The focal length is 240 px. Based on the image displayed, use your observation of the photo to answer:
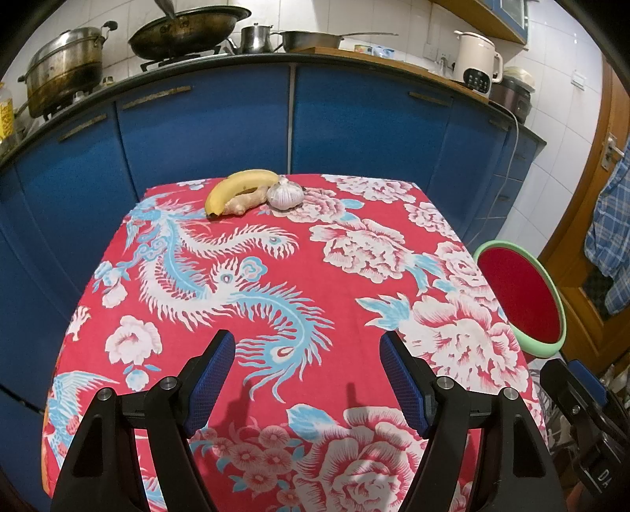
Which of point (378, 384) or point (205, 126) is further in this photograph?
point (205, 126)

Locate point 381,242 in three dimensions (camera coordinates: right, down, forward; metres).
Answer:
(0.097, -0.036, 0.317)

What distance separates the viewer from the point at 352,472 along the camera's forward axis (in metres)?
0.133

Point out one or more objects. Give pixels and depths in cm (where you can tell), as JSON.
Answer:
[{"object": "wok", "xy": [184, 29]}, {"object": "garlic bulb", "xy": [285, 194], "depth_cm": 33.6}, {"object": "yellow banana", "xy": [236, 184], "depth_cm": 35.7}, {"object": "red floral cloth", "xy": [354, 315], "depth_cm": 23.5}, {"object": "white kettle", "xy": [477, 63]}]

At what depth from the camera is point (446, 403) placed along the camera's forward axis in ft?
0.199

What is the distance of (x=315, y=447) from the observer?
14.8cm

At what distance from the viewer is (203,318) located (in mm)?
221

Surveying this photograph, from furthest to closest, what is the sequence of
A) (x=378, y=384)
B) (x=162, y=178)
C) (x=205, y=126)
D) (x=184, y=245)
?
(x=162, y=178)
(x=205, y=126)
(x=184, y=245)
(x=378, y=384)

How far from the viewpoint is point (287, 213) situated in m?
0.351

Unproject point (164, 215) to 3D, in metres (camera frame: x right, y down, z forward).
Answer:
(-0.237, -0.088, 0.340)

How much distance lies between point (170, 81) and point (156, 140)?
0.439 ft

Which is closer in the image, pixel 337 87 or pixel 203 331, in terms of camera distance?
pixel 203 331

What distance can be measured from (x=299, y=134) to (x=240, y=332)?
1.502 feet

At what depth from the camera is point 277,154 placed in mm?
512

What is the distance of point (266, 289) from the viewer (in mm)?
252

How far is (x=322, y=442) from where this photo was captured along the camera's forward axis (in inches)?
5.93

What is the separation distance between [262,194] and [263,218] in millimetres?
47

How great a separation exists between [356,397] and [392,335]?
0.104 m
